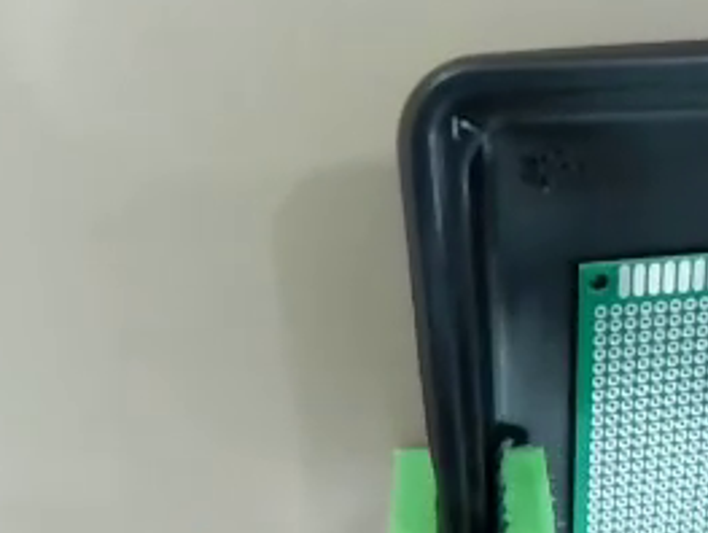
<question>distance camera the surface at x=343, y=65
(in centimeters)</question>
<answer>13.6 cm</answer>
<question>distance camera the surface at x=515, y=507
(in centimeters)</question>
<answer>12.8 cm</answer>
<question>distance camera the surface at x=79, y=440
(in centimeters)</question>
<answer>15.9 cm</answer>
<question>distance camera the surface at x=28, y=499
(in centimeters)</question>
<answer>16.4 cm</answer>
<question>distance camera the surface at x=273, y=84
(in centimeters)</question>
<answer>13.7 cm</answer>
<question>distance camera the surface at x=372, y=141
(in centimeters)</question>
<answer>14.0 cm</answer>
